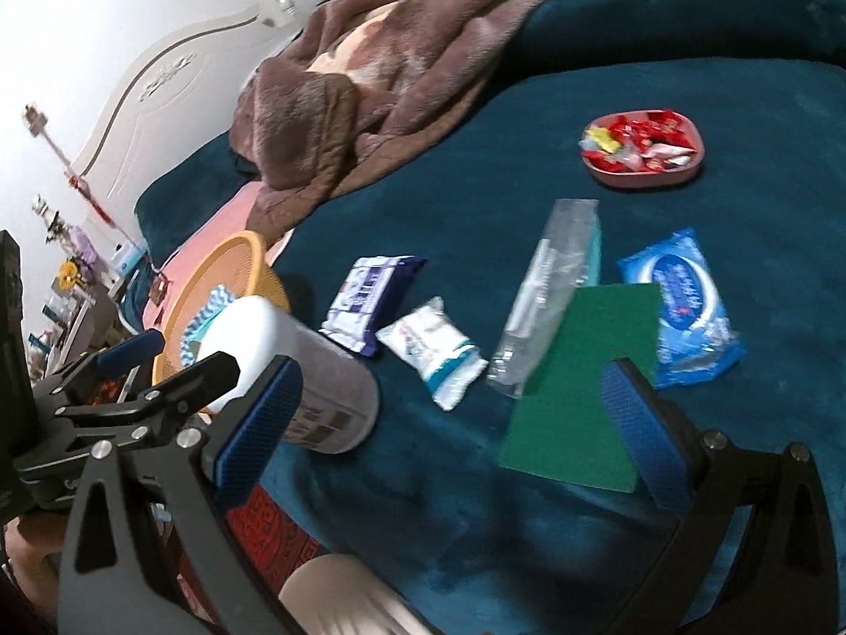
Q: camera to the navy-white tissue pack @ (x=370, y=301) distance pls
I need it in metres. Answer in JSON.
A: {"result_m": 0.368}
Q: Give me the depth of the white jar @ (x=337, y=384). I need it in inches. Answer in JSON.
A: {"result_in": 10.5}
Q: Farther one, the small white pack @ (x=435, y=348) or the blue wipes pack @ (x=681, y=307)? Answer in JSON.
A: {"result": "small white pack"}
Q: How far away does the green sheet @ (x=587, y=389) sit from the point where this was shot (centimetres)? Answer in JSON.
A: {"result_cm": 22.2}
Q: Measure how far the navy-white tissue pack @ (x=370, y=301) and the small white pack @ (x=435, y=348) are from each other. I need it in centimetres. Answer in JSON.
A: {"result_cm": 11.0}
